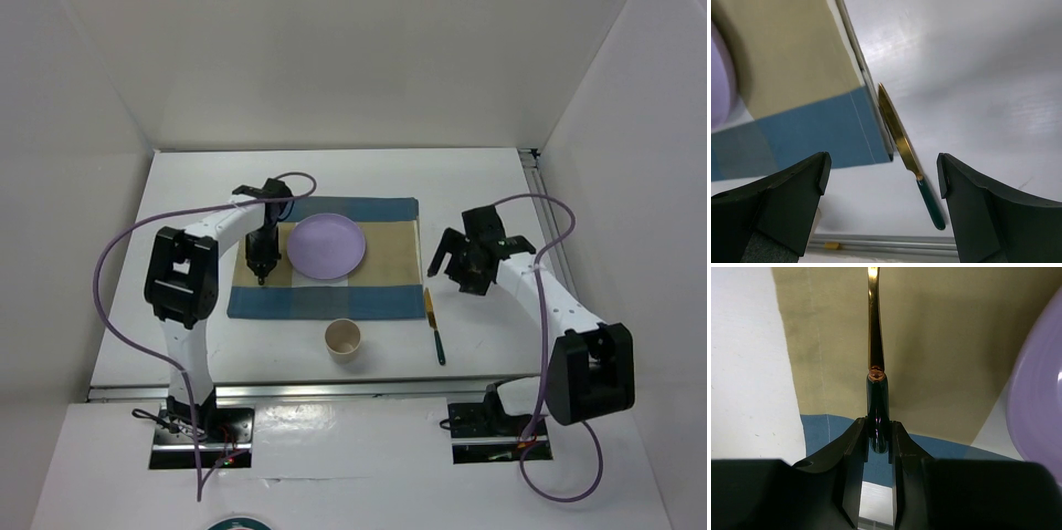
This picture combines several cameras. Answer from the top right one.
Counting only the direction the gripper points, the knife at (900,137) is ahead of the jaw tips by 7 centimetres.
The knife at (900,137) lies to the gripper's right.
